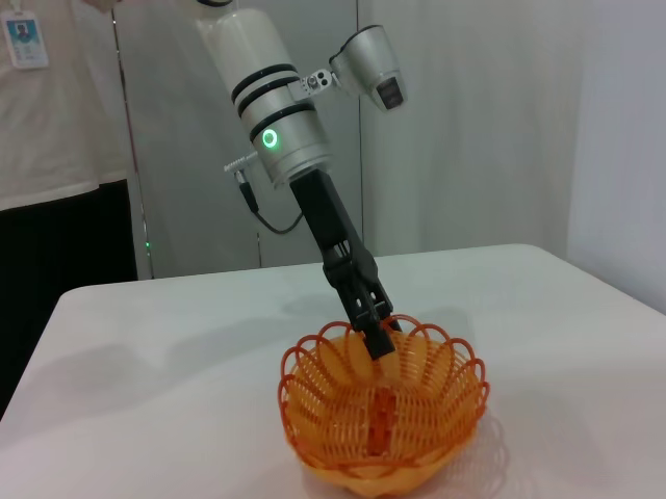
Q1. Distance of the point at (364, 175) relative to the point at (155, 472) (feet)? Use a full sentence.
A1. The point at (155, 472) and the point at (364, 175) are 3.9 feet apart.

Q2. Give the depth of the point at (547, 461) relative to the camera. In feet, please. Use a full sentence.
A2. Looking through the camera, the point at (547, 461) is about 1.3 feet away.

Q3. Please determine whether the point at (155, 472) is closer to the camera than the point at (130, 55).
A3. yep

